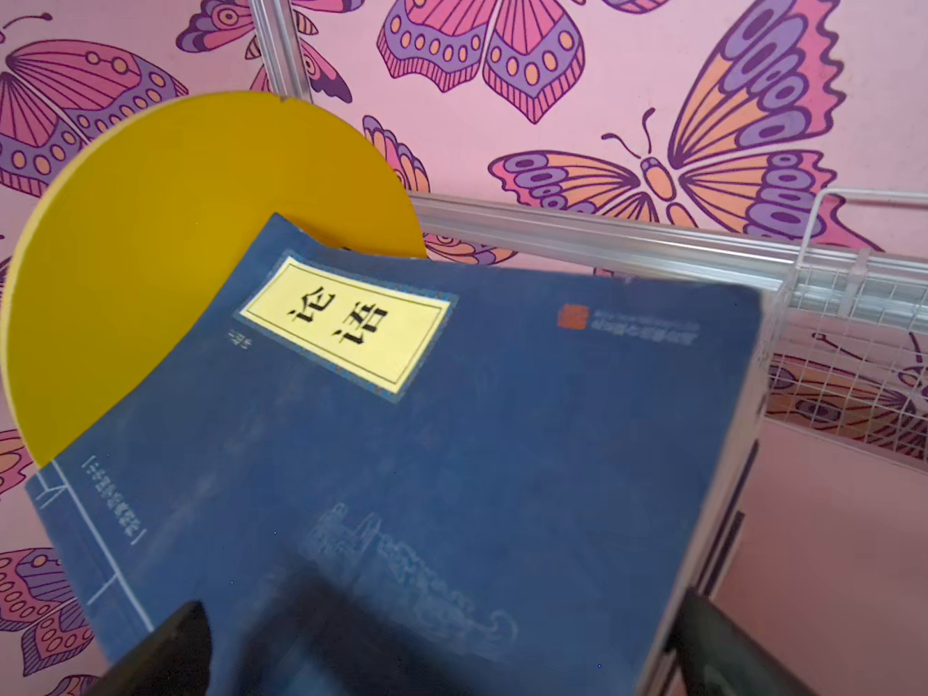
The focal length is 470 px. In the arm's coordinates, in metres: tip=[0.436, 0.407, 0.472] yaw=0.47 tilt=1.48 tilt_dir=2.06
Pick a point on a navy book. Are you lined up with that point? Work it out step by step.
Navy book: pixel (436, 421)
Spot straight below the gripper: (436, 635)
Offset right in the picture: about 0.002 m
Offset up in the picture: about 0.044 m
Picture right, in the arm's axes = (cos(yaw), sin(yaw)) = (cos(0.47), sin(0.47)) = (0.892, 0.453)
Picture up, in the arm's axes = (-sin(yaw), cos(yaw)) = (-0.453, 0.892)
Move = offset right * picture right + offset up * picture up = 0.002 * (0.892, 0.453) + 0.044 * (-0.453, 0.892) = (-0.018, 0.040) m
Goal = tip + move = (0.436, 0.407) + (-0.018, 0.040) = (0.418, 0.447) m
Distance to move = sqrt((-0.018)^2 + 0.040^2) = 0.044 m
Lined up (within 0.02 m)? 0.044 >= 0.02, so no
